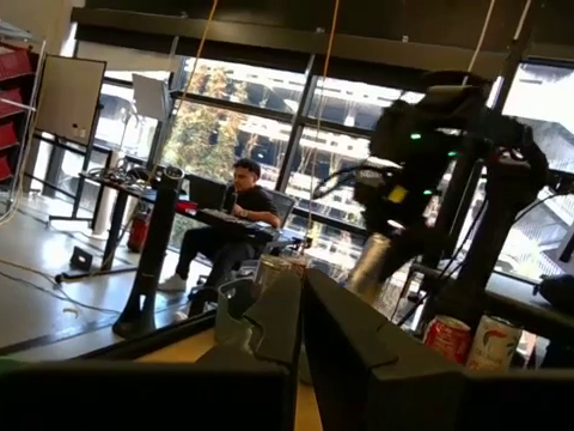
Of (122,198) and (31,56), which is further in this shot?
(31,56)

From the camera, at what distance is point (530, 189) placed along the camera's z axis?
67.9 cm

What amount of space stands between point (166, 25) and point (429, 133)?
4.03 metres

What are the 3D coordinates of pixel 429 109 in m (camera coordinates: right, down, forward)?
(0.193, -0.144, 0.545)

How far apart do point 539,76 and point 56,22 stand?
4599 millimetres

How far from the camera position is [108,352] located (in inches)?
17.58

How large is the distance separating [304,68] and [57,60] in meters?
2.33

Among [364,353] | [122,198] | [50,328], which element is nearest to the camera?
[364,353]

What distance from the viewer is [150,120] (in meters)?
3.73

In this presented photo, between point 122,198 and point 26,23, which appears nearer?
point 122,198

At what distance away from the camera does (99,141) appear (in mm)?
3898

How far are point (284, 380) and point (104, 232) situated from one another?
163.16 inches

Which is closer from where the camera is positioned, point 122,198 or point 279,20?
point 122,198

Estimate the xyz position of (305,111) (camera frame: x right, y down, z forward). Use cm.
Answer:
(15.7, -92.5, 350.0)

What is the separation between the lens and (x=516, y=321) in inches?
37.75

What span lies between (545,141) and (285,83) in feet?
6.97

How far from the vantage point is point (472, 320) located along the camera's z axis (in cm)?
69.4

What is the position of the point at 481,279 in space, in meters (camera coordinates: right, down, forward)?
(0.334, 0.111, 0.695)

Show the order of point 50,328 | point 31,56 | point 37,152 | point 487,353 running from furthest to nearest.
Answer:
point 37,152 → point 31,56 → point 50,328 → point 487,353

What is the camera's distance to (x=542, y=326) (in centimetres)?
94.5

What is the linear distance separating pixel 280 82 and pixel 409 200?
10.704 ft

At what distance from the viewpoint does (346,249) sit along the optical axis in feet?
11.10

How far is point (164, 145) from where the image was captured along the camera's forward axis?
12.384 ft
